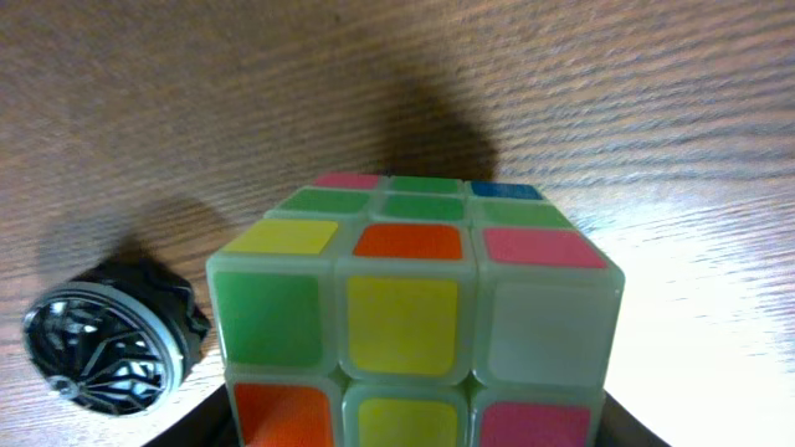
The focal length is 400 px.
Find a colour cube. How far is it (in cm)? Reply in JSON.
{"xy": [415, 292], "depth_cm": 5.6}
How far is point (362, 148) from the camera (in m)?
0.118
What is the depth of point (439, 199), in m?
0.087
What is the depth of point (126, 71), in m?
0.119
